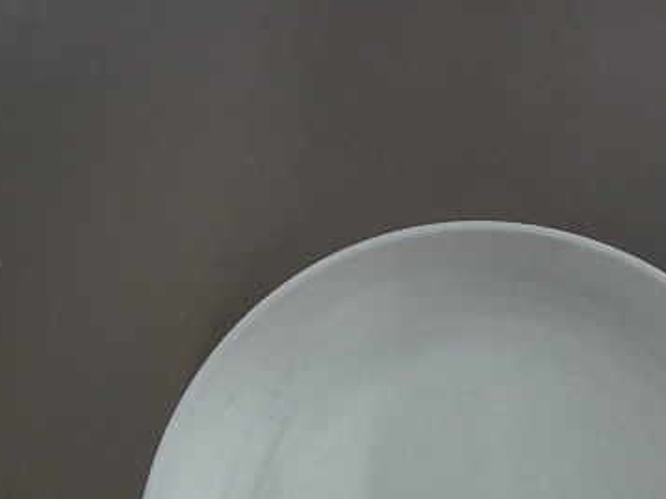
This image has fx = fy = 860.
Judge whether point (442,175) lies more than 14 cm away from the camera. Yep.
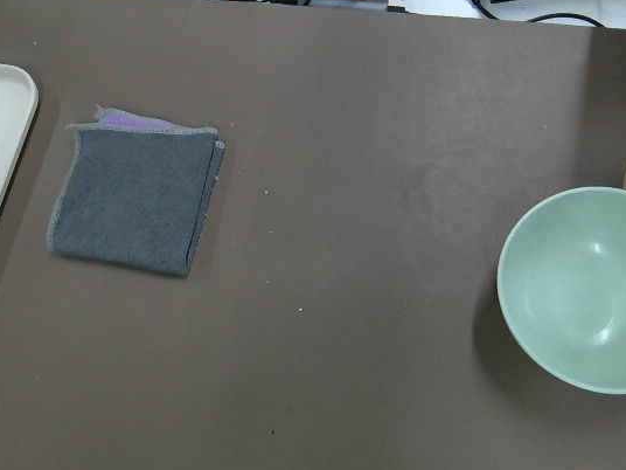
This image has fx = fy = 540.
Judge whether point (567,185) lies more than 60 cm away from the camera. Nope.
